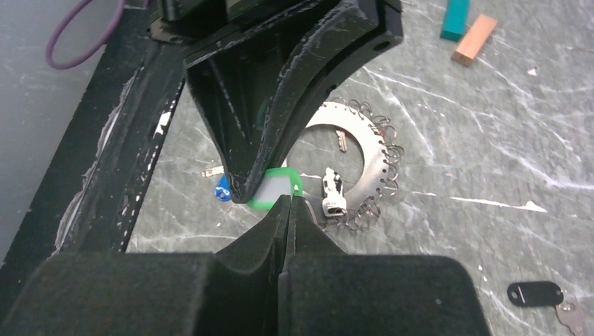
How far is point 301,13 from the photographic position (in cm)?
11.4

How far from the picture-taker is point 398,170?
0.338 m

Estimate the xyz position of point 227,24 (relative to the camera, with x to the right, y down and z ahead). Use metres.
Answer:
(-0.034, -0.064, 0.136)

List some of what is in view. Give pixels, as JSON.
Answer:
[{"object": "blue key", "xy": [222, 189]}]

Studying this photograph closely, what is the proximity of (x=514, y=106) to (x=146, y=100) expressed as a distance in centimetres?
45.1

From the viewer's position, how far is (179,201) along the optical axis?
0.333 metres

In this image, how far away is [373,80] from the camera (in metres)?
0.380

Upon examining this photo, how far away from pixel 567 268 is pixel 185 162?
1.358ft

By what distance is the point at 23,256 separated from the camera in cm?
31.1

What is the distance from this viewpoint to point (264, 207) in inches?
6.74

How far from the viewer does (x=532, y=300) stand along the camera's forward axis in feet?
0.937

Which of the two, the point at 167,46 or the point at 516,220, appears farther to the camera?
the point at 167,46

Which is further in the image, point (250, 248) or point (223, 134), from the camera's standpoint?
point (223, 134)

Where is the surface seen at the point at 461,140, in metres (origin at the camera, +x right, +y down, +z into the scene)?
(0.184, -0.030, 0.349)

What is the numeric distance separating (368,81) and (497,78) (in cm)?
16.3

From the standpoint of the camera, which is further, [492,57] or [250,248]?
[492,57]

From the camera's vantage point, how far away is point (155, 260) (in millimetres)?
33

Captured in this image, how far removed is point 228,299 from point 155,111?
381 mm
